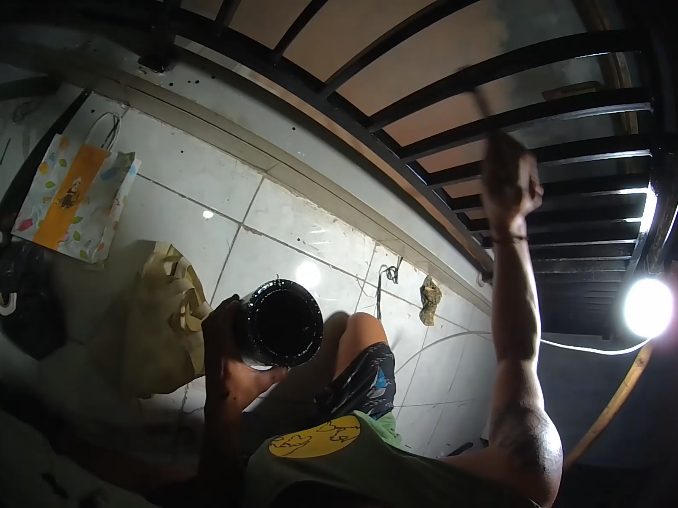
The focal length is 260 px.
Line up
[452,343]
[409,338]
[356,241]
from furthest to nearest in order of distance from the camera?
[452,343], [409,338], [356,241]

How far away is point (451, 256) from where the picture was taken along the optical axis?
0.854 metres

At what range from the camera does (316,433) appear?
33.8 centimetres

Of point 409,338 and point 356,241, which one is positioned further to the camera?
point 409,338

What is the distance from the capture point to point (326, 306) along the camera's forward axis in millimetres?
706

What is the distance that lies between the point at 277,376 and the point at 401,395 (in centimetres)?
80.9

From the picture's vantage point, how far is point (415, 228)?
713mm

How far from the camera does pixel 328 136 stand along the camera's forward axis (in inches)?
21.84

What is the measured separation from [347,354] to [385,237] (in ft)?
1.194

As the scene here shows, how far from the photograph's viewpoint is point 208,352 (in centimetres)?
26.0

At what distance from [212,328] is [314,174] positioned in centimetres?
39.8

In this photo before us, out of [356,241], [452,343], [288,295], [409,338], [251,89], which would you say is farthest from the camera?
[452,343]

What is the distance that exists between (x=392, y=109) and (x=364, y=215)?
0.328 m

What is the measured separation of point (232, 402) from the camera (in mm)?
247

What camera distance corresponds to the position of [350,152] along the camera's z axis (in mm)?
591

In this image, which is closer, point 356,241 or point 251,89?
point 251,89

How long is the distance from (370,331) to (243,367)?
1.371ft

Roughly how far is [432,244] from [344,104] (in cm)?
50.4

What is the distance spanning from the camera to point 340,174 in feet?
1.865

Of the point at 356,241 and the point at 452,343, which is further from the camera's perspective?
the point at 452,343

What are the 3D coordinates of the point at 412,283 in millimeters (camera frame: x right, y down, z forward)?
(268, 106, 918)

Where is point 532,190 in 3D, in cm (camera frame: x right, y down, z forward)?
(20.8, -6.9, 21.7)

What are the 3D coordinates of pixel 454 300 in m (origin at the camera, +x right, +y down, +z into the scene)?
(0.530, 0.208, 1.103)
